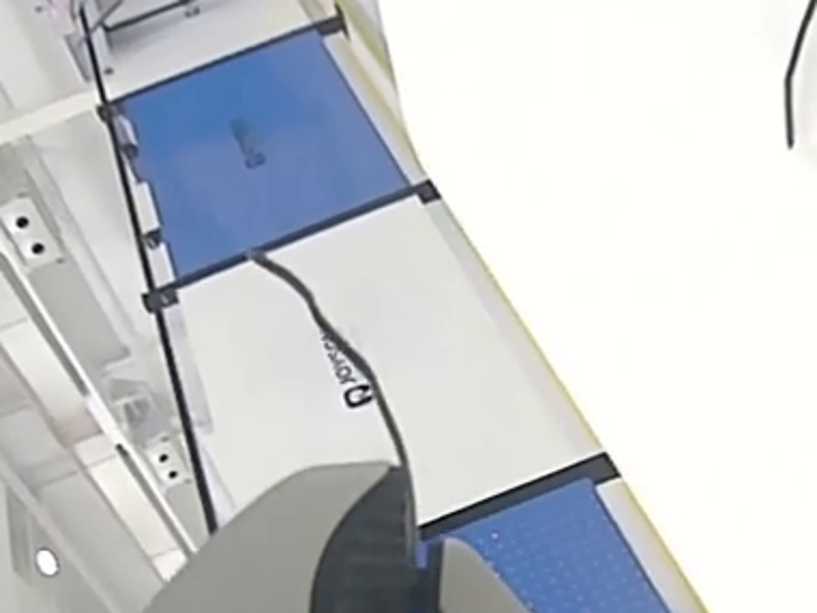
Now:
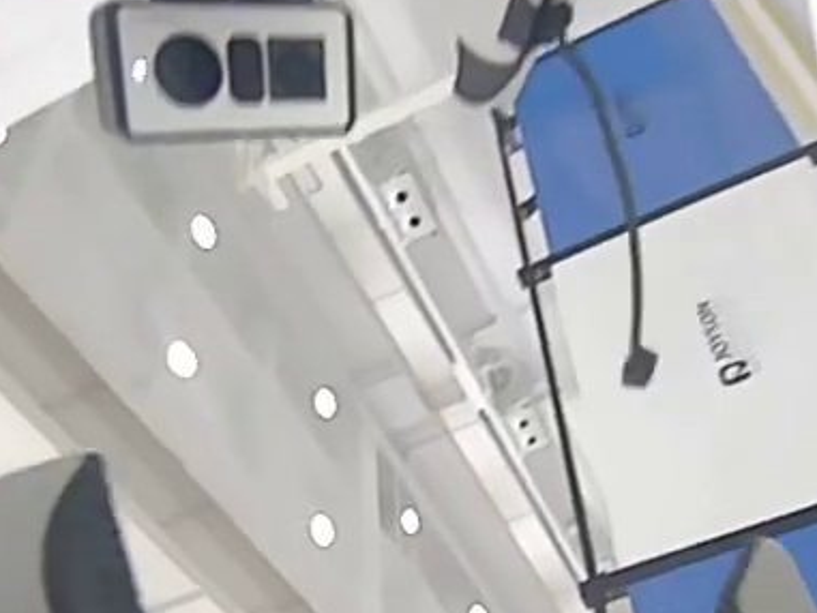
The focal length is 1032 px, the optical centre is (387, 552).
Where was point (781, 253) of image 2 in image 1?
[397, 284]
